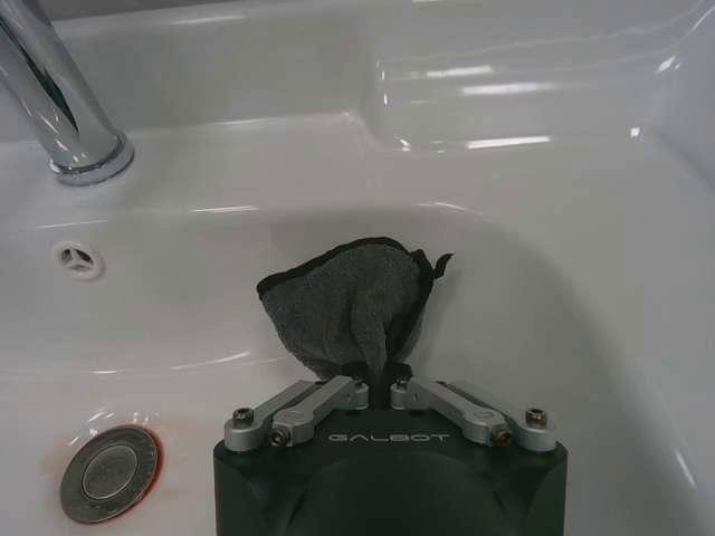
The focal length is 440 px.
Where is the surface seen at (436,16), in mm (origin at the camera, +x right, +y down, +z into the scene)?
(50, -149, 255)

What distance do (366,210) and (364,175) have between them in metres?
0.026

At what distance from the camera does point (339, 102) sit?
11.29 inches

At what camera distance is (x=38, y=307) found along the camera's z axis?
0.294 m

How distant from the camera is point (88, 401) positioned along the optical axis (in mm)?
315

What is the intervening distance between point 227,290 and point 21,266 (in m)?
0.128

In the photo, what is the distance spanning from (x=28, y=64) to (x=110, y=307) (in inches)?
5.93

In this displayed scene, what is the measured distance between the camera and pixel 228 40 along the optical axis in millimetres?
277

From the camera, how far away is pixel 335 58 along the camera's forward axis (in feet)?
0.904

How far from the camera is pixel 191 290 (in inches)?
11.30

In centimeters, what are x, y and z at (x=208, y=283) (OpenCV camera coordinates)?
(-9.2, 0.9, 28.3)

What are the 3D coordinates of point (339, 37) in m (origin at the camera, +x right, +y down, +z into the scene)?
(-0.007, -0.143, 0.269)

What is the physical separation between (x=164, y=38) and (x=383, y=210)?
0.180 metres

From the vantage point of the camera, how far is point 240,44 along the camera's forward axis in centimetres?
27.7

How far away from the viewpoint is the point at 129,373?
0.319 metres

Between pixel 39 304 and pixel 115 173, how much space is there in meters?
0.103

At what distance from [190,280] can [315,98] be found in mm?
145

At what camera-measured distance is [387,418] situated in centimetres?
13.3
